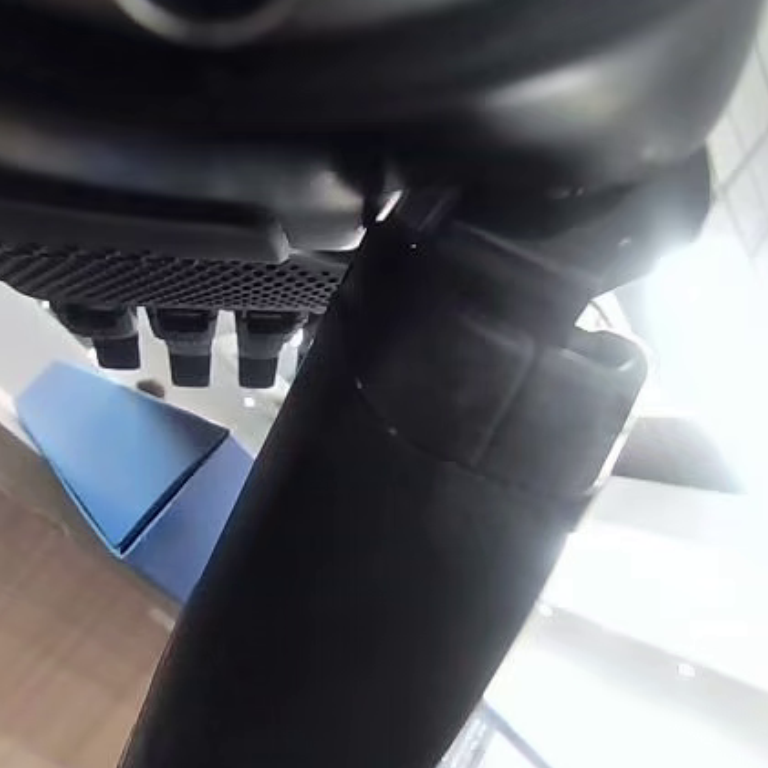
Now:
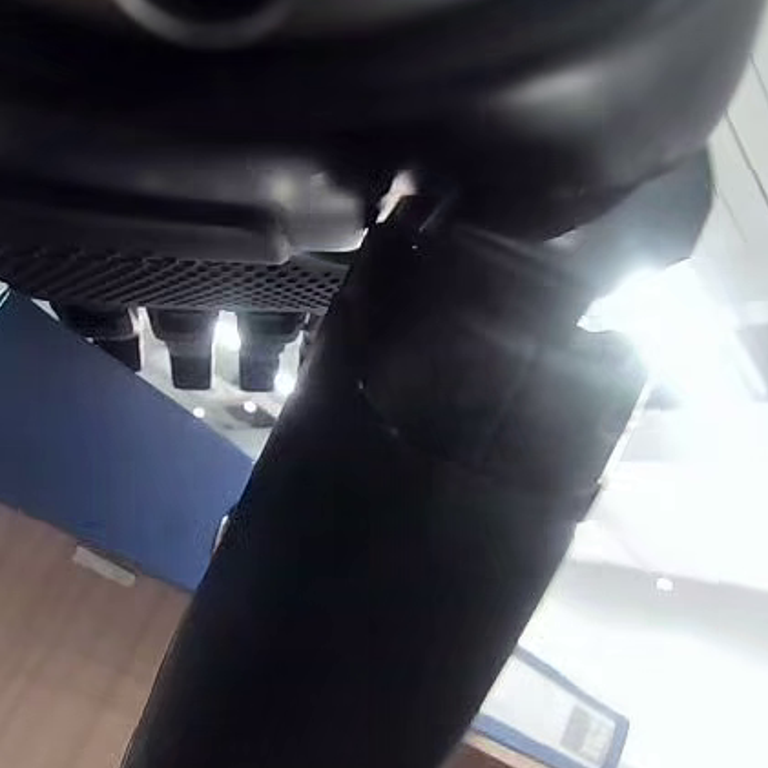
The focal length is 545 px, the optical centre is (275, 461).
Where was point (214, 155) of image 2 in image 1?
on the gripper
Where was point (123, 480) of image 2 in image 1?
hidden
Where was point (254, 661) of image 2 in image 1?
on the gripper
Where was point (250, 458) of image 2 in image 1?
hidden
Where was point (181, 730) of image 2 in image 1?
on the gripper
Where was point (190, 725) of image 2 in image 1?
on the gripper
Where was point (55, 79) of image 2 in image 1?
on the gripper
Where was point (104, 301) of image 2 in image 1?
on the gripper
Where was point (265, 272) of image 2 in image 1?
on the gripper
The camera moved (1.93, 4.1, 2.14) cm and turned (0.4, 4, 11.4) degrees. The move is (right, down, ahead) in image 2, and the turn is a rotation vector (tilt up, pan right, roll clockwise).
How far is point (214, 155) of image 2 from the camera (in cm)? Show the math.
Match in image 1: it moves with the camera, so can't triangulate
Depth ≈ 4.5 cm
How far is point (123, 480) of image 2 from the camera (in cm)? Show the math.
Match in image 1: hidden, so can't triangulate
Depth ≈ 12.8 cm
